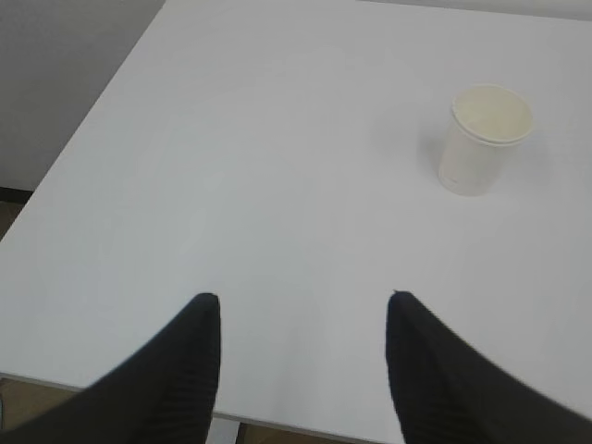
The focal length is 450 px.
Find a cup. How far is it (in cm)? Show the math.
Pixel: (492, 117)
Edge pixels: (475, 195), (498, 86)
Size in pixels = √((498 − 475)² + (195 − 86)²) = 111 px
Real size ≈ 10.2 cm
Depth = focal length × real size / size in pixels = 450 × 10.2 / 111 = 41.4 cm
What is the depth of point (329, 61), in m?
0.589
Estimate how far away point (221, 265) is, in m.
0.397
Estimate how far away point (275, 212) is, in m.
0.434
